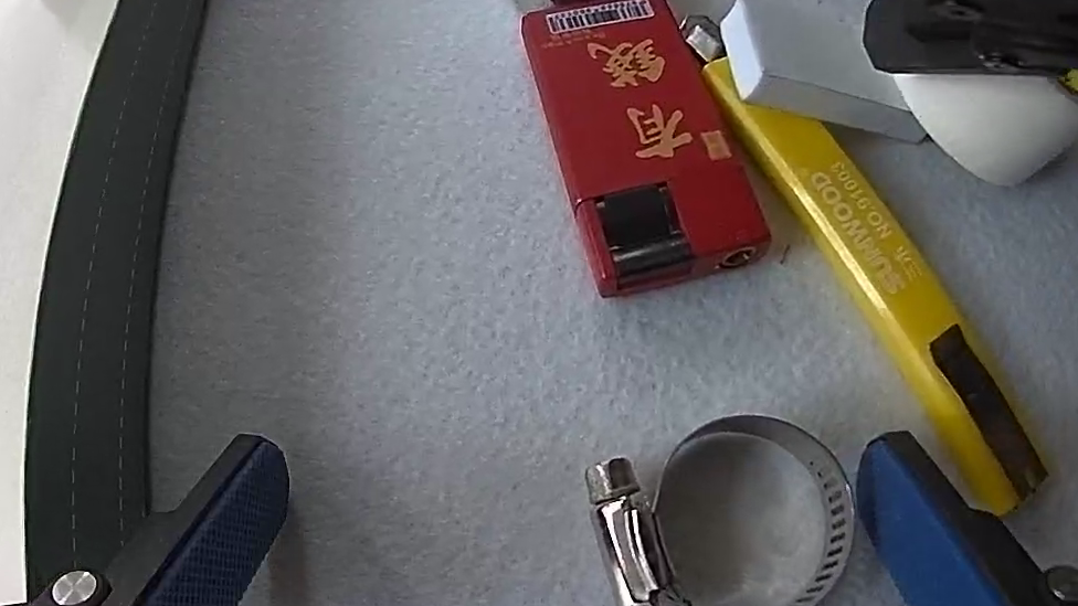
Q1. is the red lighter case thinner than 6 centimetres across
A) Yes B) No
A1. A

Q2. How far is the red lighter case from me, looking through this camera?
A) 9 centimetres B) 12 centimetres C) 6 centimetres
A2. B

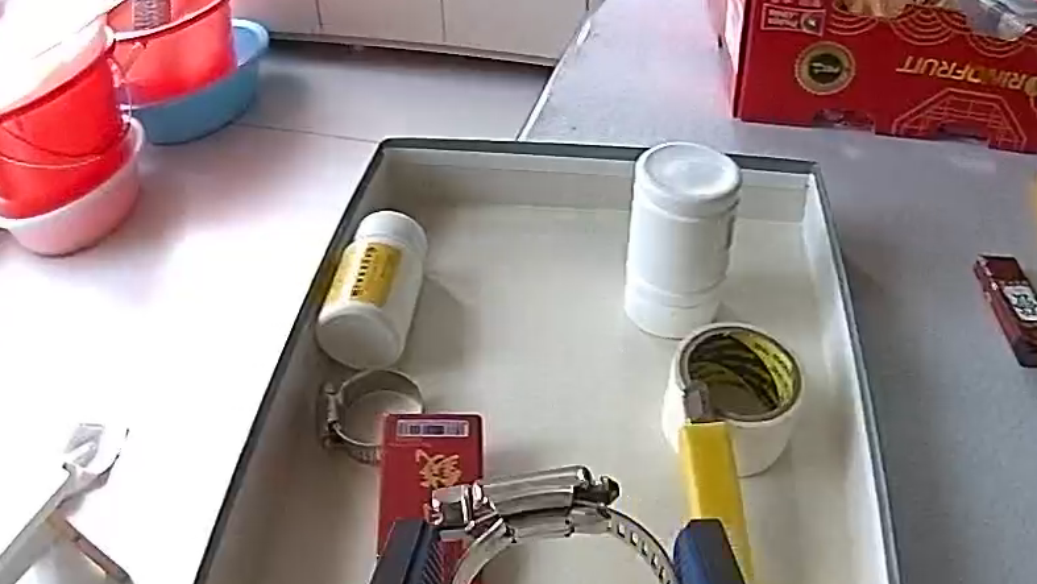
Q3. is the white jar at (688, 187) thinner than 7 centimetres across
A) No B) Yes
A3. B

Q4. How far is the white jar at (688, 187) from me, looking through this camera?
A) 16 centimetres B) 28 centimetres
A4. B

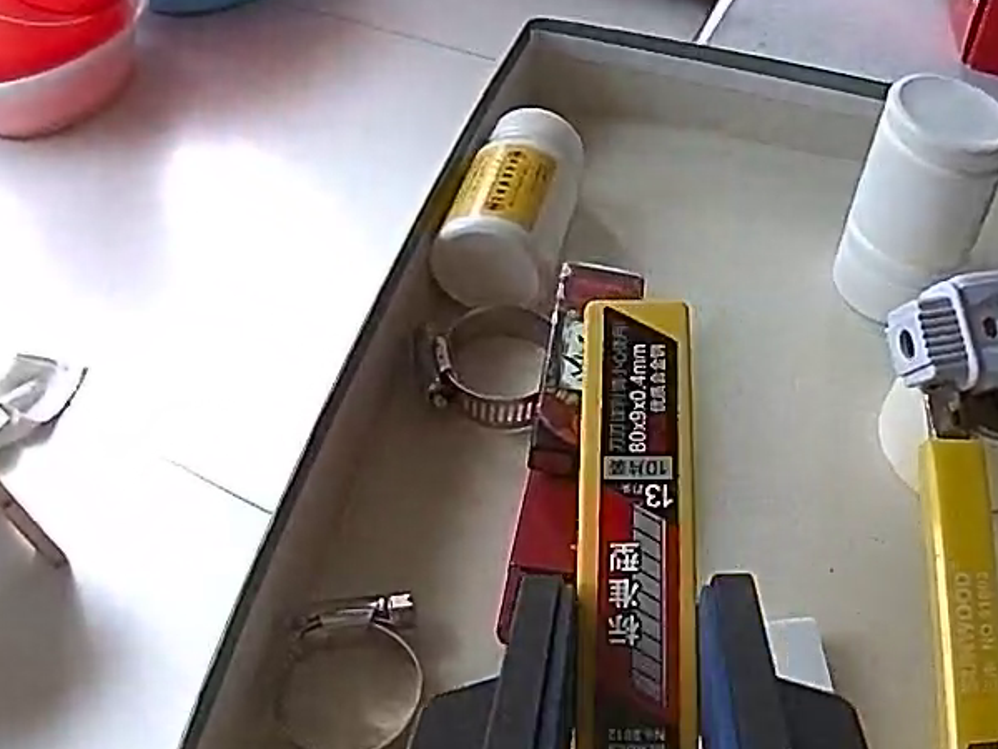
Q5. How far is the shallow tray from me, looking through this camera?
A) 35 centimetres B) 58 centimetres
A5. A

